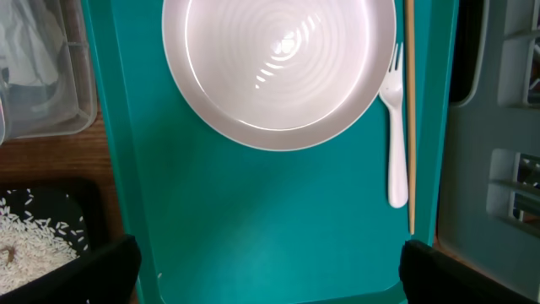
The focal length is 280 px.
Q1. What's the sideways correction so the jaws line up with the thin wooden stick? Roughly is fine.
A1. right by 15 centimeters

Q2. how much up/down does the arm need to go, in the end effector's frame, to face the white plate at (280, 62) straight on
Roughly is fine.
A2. up by 4 centimeters

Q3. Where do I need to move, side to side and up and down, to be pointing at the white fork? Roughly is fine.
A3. right by 11 centimeters / up by 1 centimeter

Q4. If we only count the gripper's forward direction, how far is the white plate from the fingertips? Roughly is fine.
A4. 18 centimeters

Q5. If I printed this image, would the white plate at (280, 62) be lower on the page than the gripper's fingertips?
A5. no

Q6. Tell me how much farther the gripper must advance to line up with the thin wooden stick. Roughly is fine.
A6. 16 centimeters

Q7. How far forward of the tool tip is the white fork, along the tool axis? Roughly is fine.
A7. 18 centimeters

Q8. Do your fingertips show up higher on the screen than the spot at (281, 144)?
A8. no

